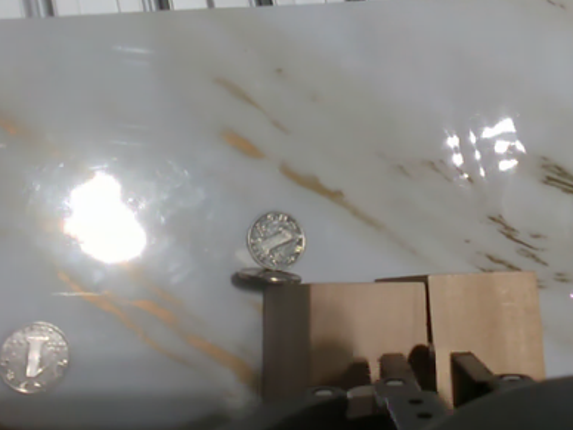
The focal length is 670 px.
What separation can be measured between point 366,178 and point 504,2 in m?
0.12

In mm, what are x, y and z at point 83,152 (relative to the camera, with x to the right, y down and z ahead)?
(-78, -24, 260)

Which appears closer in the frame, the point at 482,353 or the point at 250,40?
the point at 482,353

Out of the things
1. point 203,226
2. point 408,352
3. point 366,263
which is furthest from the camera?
point 366,263

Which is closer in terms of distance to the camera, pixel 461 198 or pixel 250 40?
pixel 250 40

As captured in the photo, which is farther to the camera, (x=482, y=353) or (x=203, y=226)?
(x=203, y=226)

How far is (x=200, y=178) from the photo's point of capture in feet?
0.89

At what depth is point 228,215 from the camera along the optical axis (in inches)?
10.78

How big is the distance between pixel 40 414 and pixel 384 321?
12.7cm

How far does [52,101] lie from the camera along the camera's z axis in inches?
10.19

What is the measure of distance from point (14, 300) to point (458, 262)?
187 millimetres

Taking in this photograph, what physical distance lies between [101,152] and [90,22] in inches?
2.04

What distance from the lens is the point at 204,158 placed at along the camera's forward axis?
0.27 meters

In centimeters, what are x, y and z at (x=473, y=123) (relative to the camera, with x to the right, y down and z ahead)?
(8.9, -4.4, 31.6)

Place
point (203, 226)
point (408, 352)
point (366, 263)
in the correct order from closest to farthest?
1. point (408, 352)
2. point (203, 226)
3. point (366, 263)

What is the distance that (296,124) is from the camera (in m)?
0.29

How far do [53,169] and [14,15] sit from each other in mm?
61

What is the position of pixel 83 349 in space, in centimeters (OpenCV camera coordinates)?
(-7.5, 5.0, 25.1)

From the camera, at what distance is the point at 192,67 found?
0.910 ft

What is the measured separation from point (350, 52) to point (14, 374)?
0.623 feet

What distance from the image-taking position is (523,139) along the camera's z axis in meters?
0.32

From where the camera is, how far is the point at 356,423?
132 millimetres

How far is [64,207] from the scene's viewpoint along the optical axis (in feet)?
0.84
